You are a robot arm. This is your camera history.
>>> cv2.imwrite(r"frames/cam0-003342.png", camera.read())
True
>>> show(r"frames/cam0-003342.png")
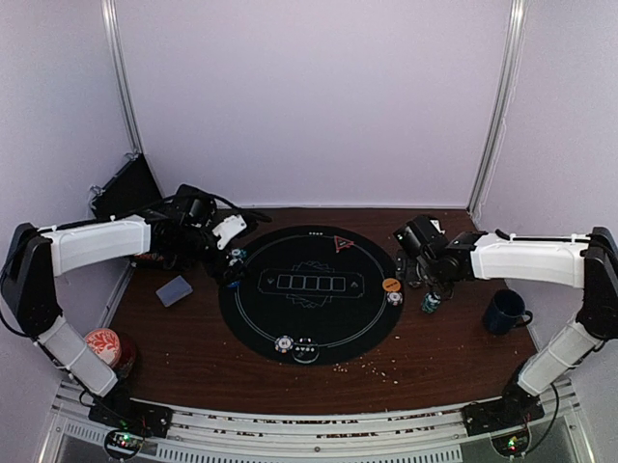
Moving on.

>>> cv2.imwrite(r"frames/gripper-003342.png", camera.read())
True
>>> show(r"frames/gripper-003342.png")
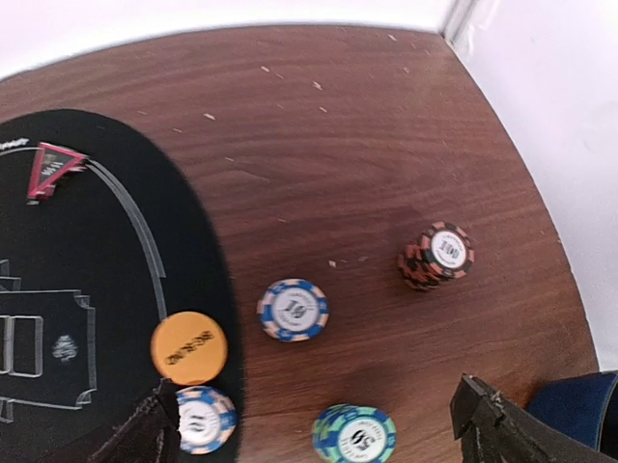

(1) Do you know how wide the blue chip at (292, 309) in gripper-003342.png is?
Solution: About 4.5 centimeters.
